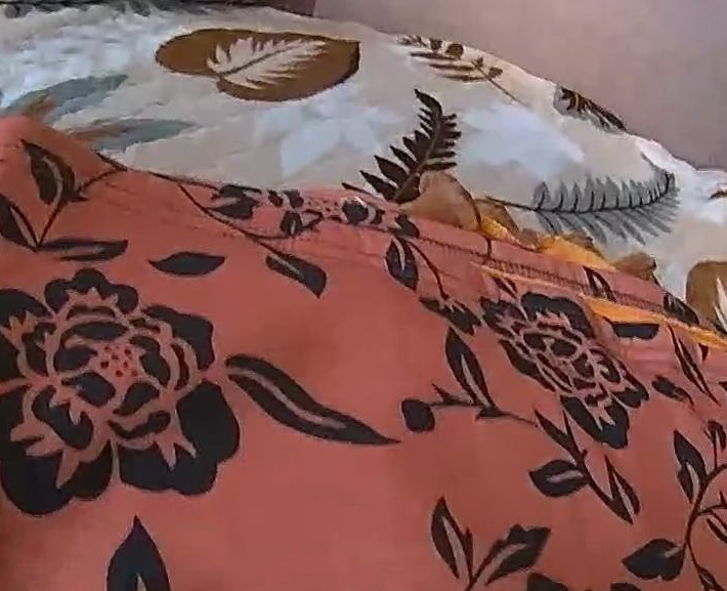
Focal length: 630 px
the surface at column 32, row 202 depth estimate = 17.5 centimetres
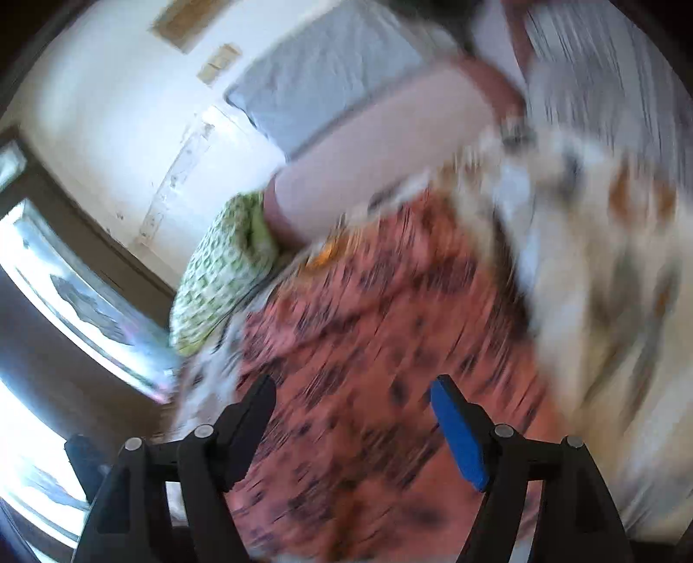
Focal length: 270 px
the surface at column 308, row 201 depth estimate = 67.0 centimetres
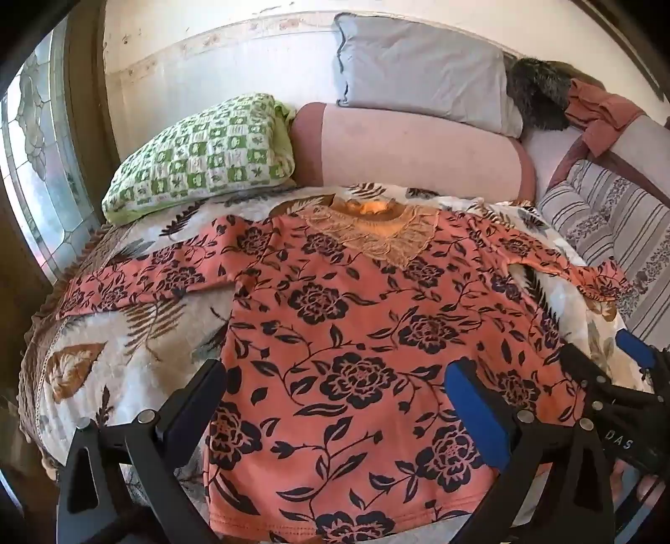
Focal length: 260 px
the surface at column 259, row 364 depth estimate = 25.7 centimetres
